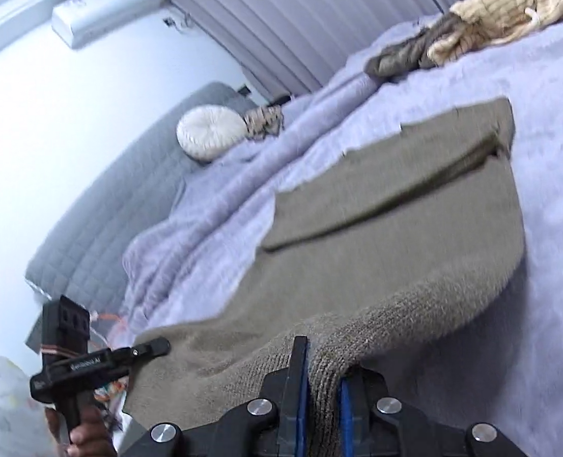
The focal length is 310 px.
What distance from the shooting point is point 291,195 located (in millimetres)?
580

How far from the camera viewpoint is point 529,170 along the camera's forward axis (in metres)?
0.22

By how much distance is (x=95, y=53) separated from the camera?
5.326ft

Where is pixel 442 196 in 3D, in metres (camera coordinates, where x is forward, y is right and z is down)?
(0.288, 0.161, -0.037)

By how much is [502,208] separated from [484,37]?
1.949ft

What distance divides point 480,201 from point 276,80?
7.789 feet

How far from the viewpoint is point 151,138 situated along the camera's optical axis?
1500 mm

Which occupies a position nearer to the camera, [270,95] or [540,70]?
[540,70]

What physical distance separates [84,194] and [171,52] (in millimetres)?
1358

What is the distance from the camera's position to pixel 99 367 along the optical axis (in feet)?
0.86

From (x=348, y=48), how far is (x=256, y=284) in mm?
1899

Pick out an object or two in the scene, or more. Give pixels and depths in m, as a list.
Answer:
- round white cushion (209, 132): 1.523 m
- sweater (405, 235): 0.288 m

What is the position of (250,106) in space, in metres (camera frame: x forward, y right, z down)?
(1.915, -0.213, -0.788)

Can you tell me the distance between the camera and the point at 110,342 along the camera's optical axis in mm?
999

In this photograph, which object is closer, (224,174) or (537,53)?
(537,53)

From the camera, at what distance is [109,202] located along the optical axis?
1.27m

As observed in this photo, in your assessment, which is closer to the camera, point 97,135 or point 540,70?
point 540,70

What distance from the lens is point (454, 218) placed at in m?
0.25
